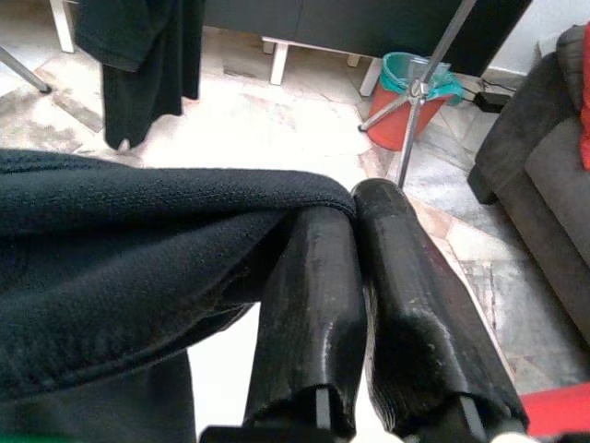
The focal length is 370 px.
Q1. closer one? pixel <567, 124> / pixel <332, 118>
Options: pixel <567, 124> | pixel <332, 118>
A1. pixel <567, 124>

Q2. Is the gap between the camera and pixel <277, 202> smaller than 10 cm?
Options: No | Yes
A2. Yes

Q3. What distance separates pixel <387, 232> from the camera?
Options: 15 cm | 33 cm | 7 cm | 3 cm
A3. 7 cm

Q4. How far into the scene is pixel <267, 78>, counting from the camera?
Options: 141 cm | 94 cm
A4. 141 cm

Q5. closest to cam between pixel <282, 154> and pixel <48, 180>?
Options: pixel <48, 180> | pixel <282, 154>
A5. pixel <48, 180>

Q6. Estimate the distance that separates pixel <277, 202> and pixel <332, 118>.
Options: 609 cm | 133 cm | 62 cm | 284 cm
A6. 133 cm

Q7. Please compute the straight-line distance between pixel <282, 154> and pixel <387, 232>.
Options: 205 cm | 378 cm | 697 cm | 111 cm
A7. 111 cm

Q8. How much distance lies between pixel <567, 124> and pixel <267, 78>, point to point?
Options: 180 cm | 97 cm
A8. 97 cm

